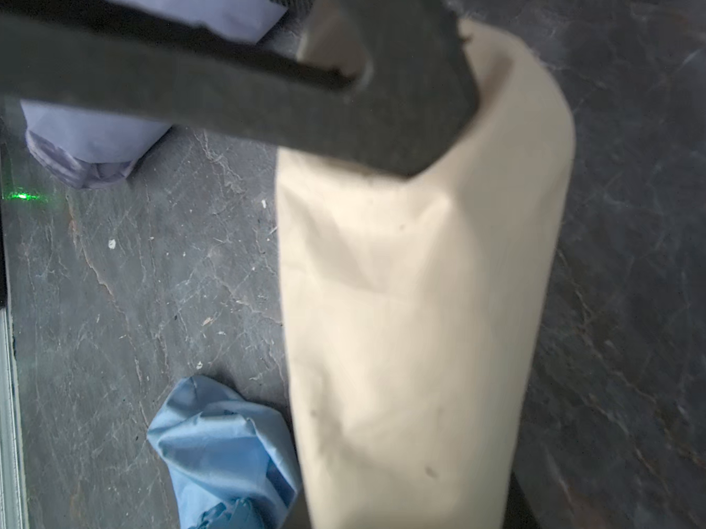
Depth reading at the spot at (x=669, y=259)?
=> In camera coordinates, the spot at (x=669, y=259) has a depth of 89 millimetres.
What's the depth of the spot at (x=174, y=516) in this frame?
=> The depth of the spot at (x=174, y=516) is 205 millimetres.
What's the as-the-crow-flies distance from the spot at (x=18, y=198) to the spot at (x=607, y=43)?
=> The estimated distance from the spot at (x=607, y=43) to the spot at (x=18, y=198) is 428 millimetres.
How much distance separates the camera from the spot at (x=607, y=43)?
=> Along the camera's viewing axis, the spot at (x=607, y=43) is 97 millimetres out.
